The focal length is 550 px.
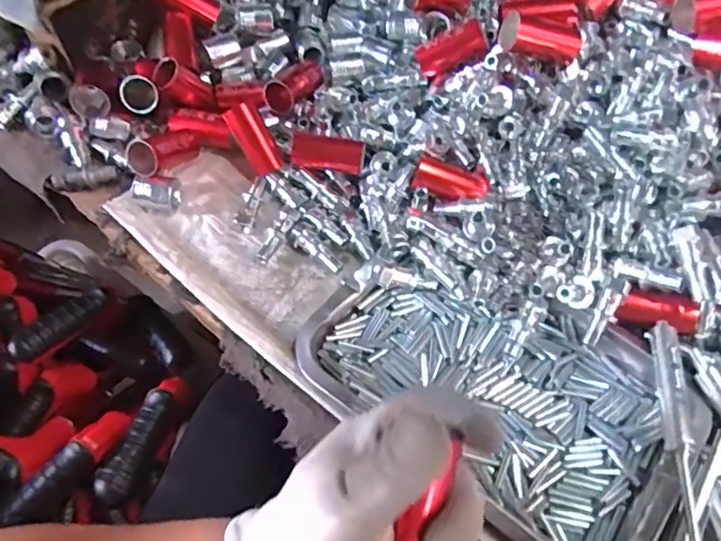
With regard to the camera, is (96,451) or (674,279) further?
(96,451)

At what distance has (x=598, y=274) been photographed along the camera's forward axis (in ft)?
1.348

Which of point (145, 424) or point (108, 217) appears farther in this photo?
point (145, 424)

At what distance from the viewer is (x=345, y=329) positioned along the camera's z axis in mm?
416

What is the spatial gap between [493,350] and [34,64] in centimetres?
47.8

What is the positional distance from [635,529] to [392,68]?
416 millimetres

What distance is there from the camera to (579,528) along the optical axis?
1.150ft

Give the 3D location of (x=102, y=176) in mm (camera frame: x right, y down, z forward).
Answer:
(-225, -82, 479)

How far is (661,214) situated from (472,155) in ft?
0.489

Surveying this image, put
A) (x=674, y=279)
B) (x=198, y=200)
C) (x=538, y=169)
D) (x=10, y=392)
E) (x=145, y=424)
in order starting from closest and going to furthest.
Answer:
(x=674, y=279)
(x=538, y=169)
(x=198, y=200)
(x=145, y=424)
(x=10, y=392)

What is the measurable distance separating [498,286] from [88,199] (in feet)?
1.190

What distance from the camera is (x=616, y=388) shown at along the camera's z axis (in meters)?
0.403

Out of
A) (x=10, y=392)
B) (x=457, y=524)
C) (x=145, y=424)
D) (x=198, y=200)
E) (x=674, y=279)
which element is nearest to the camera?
(x=457, y=524)

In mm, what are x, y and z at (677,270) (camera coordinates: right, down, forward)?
(224, 0, 385)

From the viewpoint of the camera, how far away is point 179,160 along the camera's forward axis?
1.628 ft

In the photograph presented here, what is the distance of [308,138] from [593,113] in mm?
230

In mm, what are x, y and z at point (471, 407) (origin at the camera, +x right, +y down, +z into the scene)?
(50, 62, 246)

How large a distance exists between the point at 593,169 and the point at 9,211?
1.232 meters

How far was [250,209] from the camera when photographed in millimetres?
466

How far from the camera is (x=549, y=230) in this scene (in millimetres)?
427

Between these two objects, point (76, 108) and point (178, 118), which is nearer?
point (76, 108)

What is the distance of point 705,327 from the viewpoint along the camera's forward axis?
40.6cm

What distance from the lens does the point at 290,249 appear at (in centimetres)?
46.1
